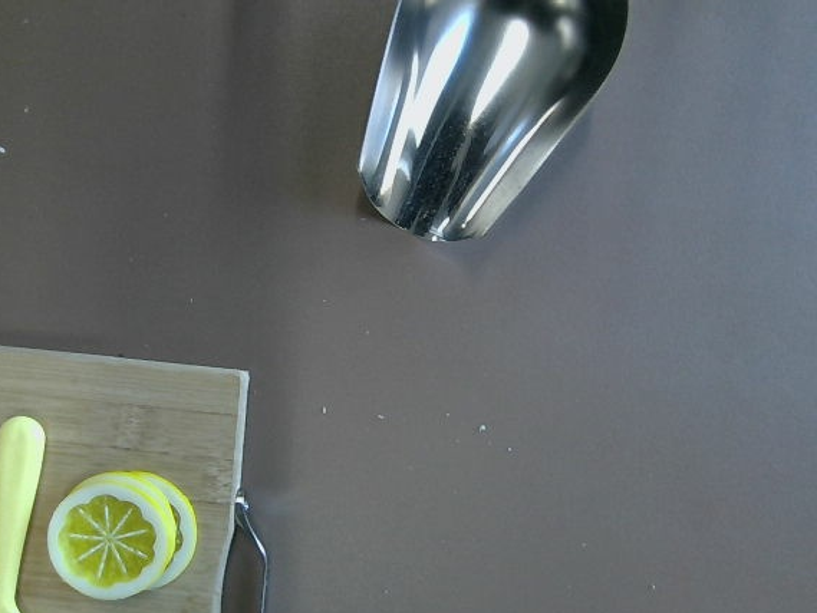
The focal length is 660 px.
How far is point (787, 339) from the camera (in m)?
0.33
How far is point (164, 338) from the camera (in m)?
0.34
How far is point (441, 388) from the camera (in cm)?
33.7
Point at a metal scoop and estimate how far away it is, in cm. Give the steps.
Location: (487, 79)
Edge pixels: (377, 81), (567, 129)
Apparent size = √((567 - 377)² + (129 - 81)²) = 196 px
Real size ≈ 8.7 cm
Depth = focal length × real size / apparent size = 660 × 8.7 / 196 = 29.3 cm
